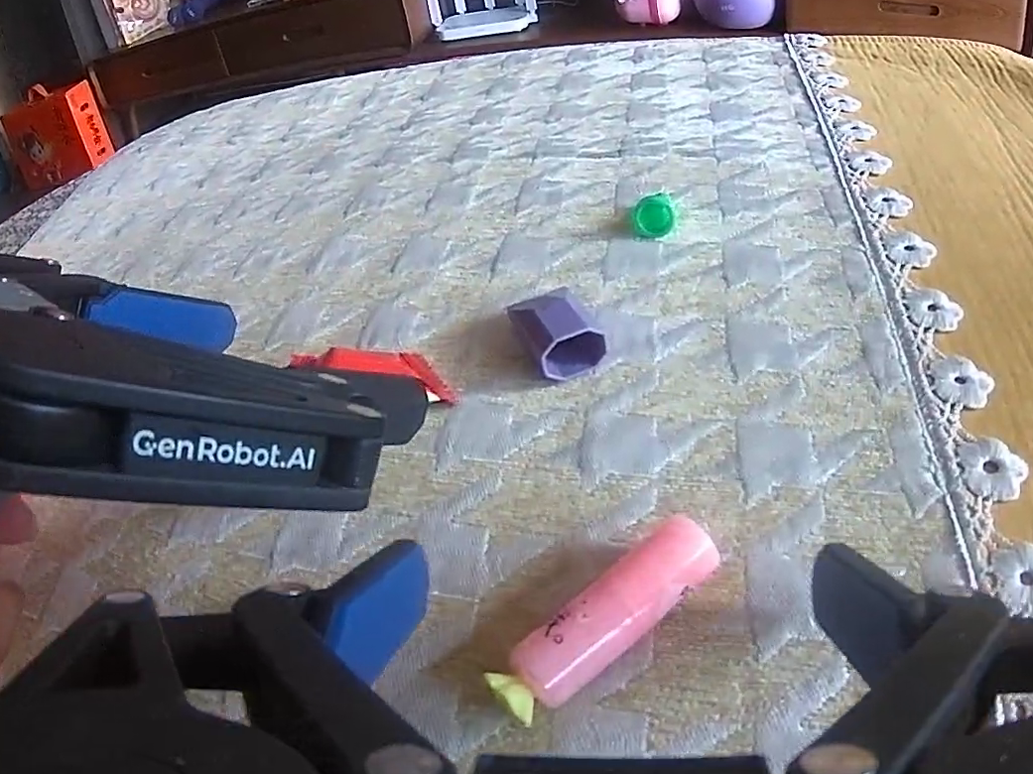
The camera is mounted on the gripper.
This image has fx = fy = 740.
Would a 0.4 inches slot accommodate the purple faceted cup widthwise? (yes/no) No.
